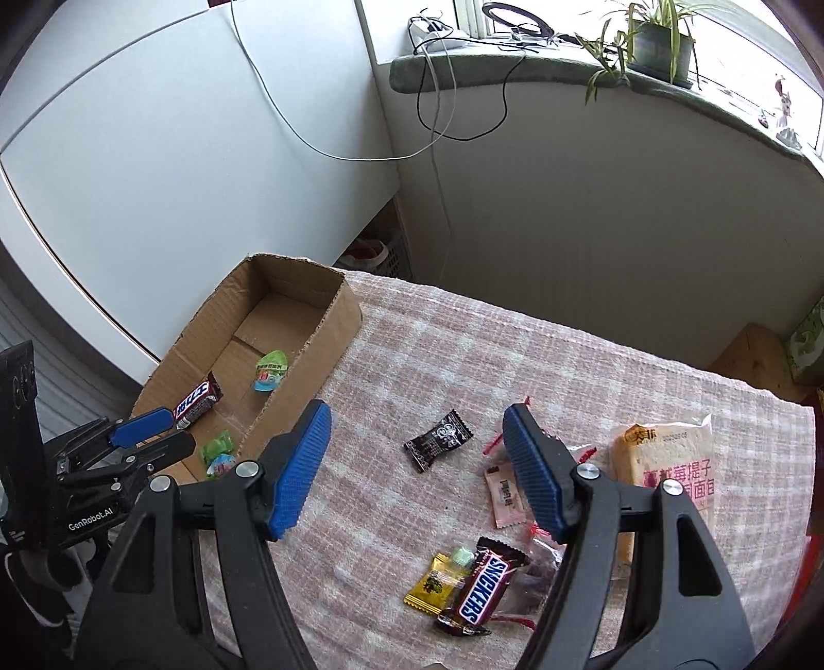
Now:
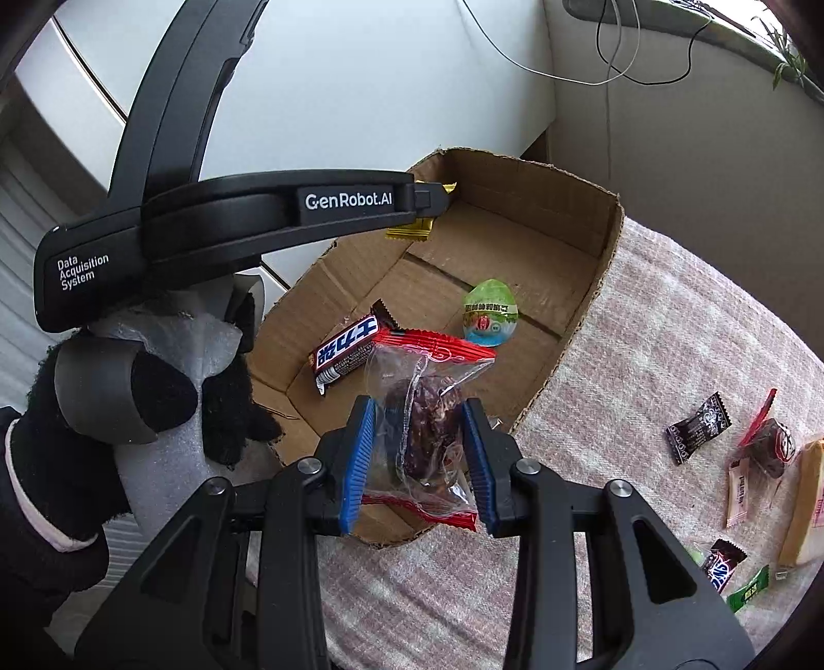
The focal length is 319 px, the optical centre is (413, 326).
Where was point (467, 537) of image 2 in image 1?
hidden
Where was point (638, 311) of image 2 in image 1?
[384, 355]
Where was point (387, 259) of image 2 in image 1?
[220, 342]
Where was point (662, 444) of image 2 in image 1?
[401, 456]
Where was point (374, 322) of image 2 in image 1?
[206, 386]
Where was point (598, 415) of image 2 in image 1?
[344, 437]
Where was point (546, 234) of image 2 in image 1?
[321, 309]
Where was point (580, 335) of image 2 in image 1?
[335, 380]
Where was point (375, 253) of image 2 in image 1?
[210, 339]
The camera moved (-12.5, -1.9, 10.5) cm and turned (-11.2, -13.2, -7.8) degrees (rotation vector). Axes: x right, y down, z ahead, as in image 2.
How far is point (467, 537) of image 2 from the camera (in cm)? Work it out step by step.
Same point in image 1: hidden, so can't triangulate
Depth ~ 16.2 cm
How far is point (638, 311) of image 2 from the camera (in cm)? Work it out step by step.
Same point in image 1: (384, 355)
Lens distortion: too large to triangulate
Depth ~ 19.2 cm
